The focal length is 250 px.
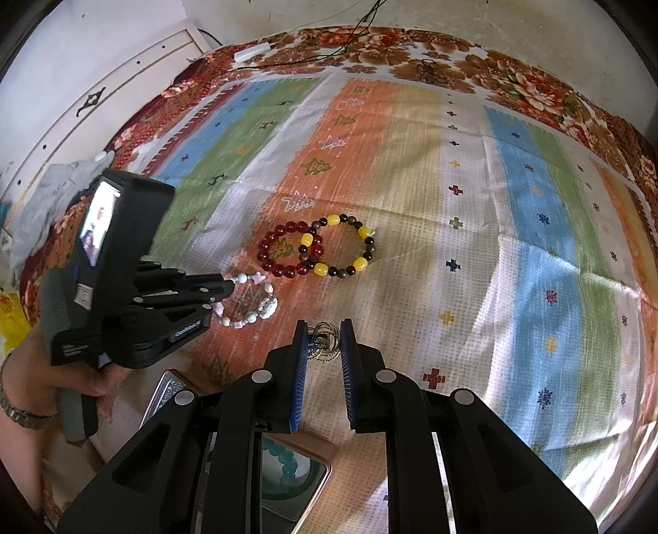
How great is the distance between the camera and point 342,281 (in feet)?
0.82

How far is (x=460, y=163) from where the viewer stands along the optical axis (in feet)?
1.02

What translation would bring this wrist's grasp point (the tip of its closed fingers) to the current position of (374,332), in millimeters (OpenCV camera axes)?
(42, 21, 94)

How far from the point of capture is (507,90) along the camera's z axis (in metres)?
0.43

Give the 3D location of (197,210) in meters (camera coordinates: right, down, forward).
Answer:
(-0.185, -0.083, 0.317)

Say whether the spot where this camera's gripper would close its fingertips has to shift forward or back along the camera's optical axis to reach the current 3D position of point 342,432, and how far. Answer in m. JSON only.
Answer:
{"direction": "forward", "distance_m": 0.052}

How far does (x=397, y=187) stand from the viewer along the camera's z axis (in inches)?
11.67

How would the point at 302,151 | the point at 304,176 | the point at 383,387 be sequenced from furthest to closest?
the point at 302,151 → the point at 304,176 → the point at 383,387

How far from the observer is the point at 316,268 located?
250 mm

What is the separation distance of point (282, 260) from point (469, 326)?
20.3 cm

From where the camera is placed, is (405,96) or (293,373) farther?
(405,96)

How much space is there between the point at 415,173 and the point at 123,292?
1.098 feet

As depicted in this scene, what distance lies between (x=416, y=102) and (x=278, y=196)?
0.35m

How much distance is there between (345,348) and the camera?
98 millimetres

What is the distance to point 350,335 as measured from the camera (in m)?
0.11

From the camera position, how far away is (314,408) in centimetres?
19.4

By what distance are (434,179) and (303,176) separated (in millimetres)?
176

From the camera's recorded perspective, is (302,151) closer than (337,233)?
No

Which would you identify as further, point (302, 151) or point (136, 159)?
point (136, 159)

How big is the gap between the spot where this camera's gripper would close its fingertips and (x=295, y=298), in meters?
0.12

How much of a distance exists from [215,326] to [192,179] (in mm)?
261

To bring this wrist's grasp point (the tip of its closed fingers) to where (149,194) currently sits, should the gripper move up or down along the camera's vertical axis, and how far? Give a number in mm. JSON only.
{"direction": "up", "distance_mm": 72}

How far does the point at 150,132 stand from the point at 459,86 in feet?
2.72

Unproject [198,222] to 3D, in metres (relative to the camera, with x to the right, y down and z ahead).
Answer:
(-0.174, -0.063, 0.305)

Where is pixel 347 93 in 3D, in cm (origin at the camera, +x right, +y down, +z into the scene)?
(4.2, -36.7, 43.4)

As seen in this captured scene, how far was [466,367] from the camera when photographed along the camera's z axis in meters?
0.19

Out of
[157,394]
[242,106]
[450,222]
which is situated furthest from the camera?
[242,106]
